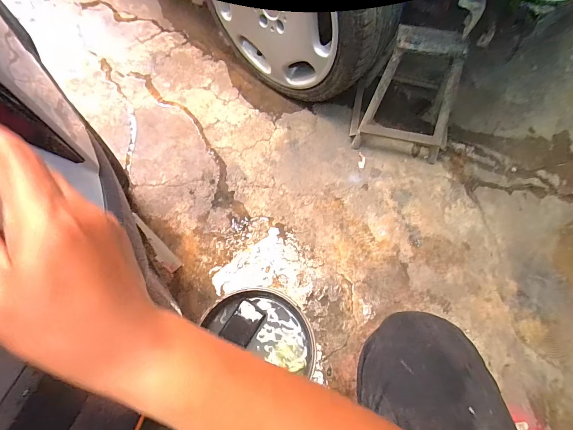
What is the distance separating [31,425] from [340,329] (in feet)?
2.173

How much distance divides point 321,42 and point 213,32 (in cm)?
67.2

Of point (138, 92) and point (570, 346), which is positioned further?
point (138, 92)

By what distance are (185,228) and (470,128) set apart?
3.413 ft

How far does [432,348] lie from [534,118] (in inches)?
44.42

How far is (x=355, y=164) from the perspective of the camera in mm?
1041

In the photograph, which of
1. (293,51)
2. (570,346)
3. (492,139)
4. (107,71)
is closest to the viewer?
(570,346)

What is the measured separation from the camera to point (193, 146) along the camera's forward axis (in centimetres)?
107.0

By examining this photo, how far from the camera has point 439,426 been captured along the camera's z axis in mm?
383

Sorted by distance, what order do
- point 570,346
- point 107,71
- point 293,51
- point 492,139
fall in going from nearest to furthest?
point 570,346 → point 293,51 → point 492,139 → point 107,71

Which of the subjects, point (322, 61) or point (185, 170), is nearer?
point (322, 61)

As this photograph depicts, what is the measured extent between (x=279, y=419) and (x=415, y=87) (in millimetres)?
1176

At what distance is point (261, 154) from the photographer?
41.49 inches

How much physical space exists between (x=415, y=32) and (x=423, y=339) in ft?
2.495

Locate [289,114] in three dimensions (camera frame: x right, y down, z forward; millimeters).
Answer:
(10, -359, 1133)

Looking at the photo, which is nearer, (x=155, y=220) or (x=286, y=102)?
(x=155, y=220)

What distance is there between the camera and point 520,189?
1040 mm

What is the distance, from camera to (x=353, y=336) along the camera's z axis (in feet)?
2.624

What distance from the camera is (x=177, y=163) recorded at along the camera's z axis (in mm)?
1038

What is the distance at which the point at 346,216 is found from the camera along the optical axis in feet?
3.097

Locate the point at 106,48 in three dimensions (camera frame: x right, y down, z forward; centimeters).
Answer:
(-73.0, -67.3, 128.1)

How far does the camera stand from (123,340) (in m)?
0.174

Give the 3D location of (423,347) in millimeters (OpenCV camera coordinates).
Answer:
(186, 180, 429)
